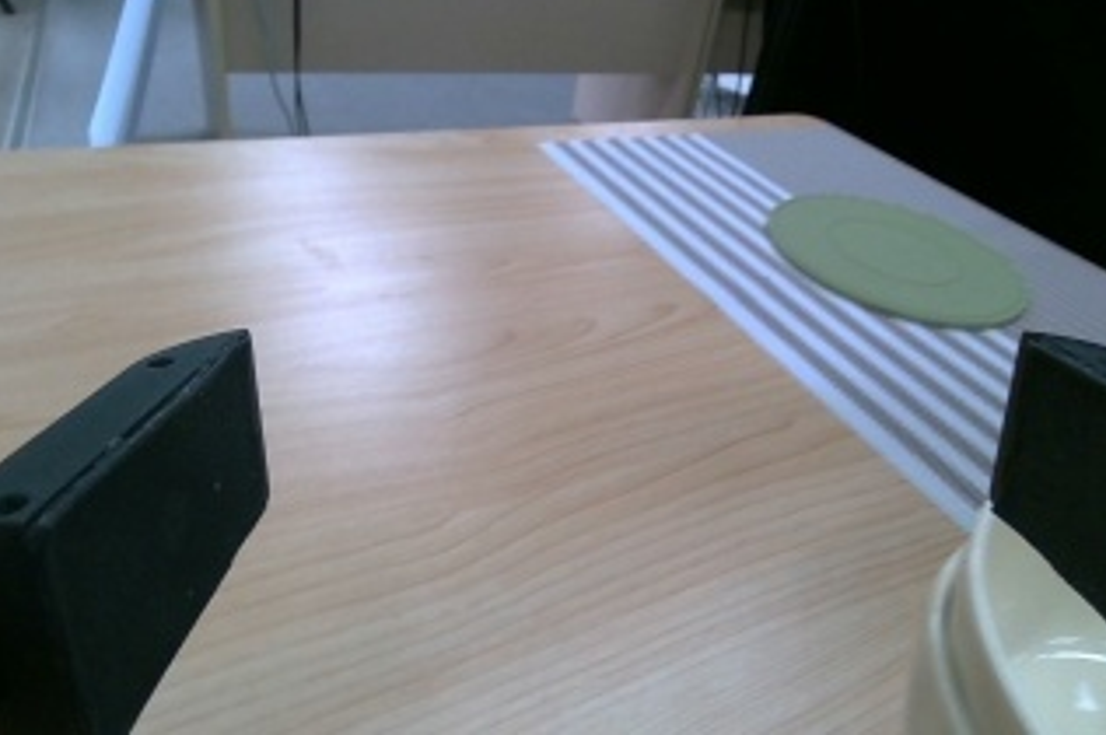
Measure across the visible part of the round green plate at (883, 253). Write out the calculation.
Actual size ≈ 15.9 cm
Edge pixels: (768, 222), (1026, 300)
Size in pixels = sqrt((1026 - 768)^2 + (300 - 222)^2) = 270 px
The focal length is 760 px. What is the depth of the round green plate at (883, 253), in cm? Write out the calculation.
Depth = focal length * actual size / size in pixels = 760 * 15.9 / 270 = 44.8 cm
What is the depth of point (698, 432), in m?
0.319
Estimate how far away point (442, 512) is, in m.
0.264
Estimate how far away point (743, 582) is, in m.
0.258
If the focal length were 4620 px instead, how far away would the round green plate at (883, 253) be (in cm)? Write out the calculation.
Depth = focal length * actual size / size in pixels = 4620 * 15.9 / 270 = 272.1 cm
